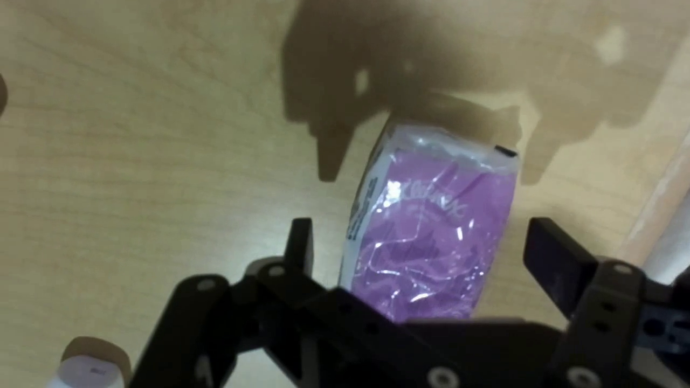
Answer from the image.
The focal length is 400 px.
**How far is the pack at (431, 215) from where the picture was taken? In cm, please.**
16.7

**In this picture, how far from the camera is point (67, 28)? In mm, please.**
165

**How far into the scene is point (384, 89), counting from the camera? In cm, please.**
17.3

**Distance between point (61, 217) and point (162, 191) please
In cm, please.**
5.5

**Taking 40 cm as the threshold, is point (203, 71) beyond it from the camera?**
no

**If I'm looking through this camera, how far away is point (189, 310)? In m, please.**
0.098

